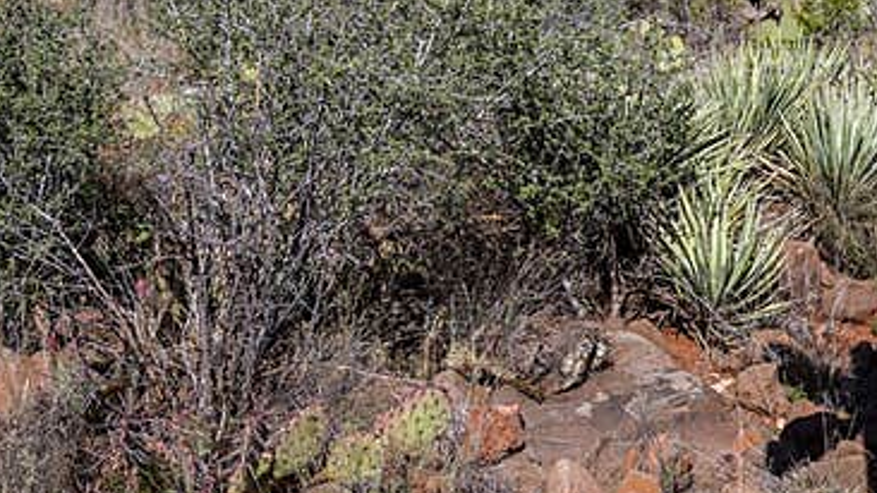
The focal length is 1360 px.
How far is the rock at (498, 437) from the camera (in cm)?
457.0
